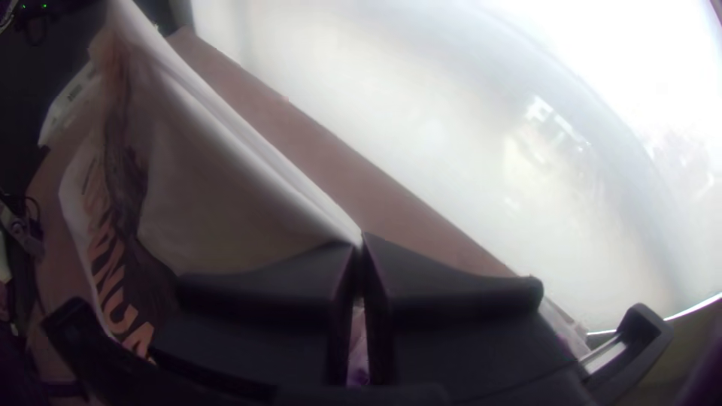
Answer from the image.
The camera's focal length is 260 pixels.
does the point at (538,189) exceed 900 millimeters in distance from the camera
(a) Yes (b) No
b
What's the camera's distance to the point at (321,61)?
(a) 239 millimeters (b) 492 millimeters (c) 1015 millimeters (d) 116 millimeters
b
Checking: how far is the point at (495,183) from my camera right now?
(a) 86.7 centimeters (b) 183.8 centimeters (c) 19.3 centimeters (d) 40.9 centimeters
d
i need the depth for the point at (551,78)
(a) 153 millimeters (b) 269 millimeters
b
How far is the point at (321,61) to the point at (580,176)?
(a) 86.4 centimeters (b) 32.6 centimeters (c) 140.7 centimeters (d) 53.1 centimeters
d
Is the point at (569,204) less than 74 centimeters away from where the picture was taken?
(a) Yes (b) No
a
